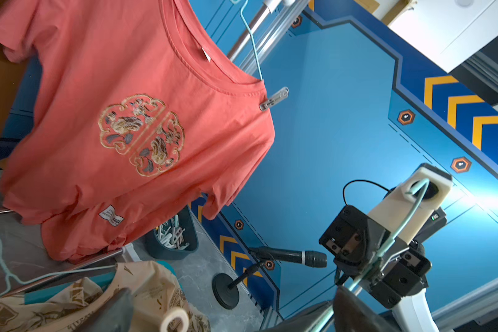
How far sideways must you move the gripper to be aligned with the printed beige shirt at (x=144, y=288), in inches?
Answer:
left: 7.4
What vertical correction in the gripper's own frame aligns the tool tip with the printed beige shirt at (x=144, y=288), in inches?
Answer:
down: 11.5
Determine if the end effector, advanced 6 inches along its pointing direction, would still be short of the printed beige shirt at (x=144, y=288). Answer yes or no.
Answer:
Yes
